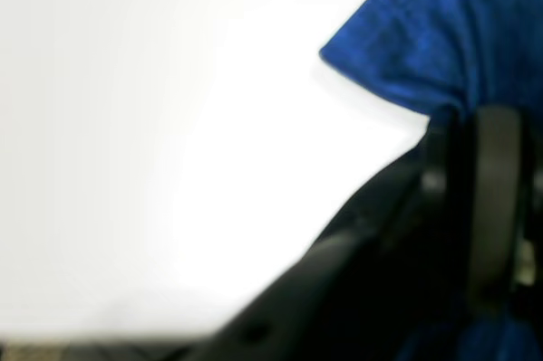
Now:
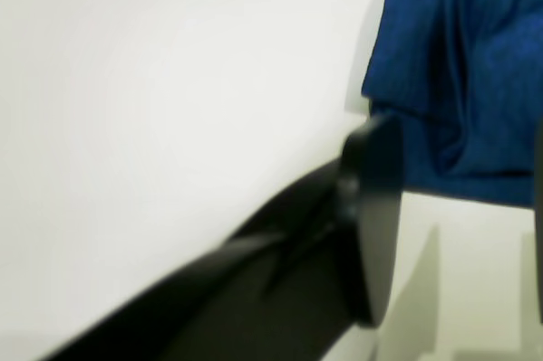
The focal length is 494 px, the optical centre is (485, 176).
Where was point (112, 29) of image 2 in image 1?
out of view
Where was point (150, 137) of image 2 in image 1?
out of view
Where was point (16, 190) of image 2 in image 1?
out of view
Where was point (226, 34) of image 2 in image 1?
out of view
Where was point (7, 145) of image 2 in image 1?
out of view
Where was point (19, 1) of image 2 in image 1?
out of view
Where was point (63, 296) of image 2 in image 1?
out of view
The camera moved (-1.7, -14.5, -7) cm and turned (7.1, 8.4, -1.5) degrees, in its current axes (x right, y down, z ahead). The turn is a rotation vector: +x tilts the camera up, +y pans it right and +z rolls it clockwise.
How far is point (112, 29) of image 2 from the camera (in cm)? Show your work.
In image 1: out of view, so can't triangulate
Estimated depth ≈ 16.9 cm
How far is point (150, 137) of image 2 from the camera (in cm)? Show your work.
In image 1: out of view, so can't triangulate
Estimated depth ≈ 16.9 cm
